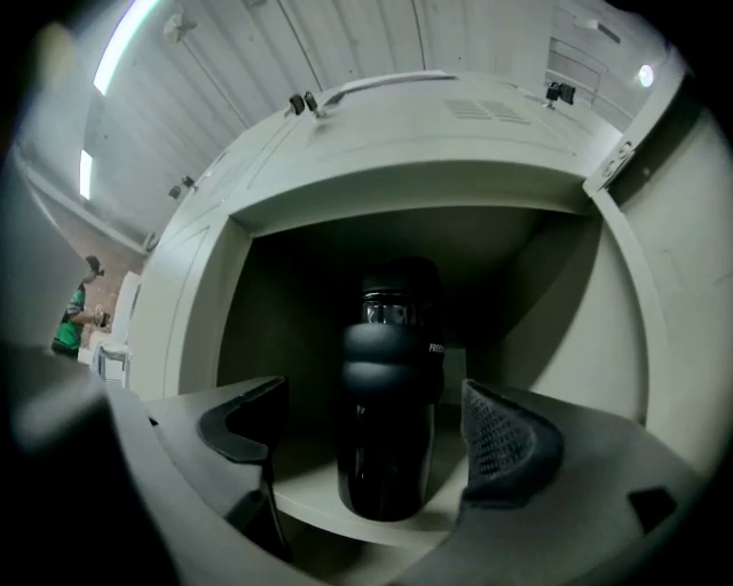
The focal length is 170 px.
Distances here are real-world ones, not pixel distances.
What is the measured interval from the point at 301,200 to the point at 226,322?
0.099 metres

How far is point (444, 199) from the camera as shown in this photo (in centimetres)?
8.7

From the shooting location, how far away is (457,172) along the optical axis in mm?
74

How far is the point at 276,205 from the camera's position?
0.103 m

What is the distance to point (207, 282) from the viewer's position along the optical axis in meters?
0.094

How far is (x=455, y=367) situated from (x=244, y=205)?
0.489 meters

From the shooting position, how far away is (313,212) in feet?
0.342

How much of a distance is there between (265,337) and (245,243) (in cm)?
8.1

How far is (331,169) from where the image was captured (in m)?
0.091

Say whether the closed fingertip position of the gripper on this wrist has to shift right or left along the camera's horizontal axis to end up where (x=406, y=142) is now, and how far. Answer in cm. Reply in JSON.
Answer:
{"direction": "right", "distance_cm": 3.0}

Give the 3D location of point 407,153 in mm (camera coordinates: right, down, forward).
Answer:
(22, -78, 81)

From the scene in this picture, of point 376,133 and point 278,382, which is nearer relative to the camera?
point 278,382

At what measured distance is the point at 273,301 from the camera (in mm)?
151

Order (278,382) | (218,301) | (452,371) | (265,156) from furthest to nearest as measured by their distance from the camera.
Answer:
(452,371), (265,156), (218,301), (278,382)

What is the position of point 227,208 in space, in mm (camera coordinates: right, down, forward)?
(-122, -73, 116)

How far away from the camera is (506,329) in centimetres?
20.5

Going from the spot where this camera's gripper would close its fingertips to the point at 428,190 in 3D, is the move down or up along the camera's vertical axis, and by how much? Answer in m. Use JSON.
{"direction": "up", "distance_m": 0.110}

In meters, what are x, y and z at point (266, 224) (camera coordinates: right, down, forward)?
(-0.077, -0.051, 0.114)

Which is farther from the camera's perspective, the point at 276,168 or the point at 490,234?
the point at 490,234

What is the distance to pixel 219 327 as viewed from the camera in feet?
0.318

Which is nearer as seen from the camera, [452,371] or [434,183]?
[434,183]

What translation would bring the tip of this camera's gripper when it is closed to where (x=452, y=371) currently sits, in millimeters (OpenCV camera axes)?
(216, 141, 279)

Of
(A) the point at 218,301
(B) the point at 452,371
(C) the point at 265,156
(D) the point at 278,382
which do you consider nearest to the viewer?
(D) the point at 278,382

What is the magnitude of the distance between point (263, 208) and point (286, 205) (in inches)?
0.79

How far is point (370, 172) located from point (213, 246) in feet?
0.391

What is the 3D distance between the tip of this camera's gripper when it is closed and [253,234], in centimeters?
13.3
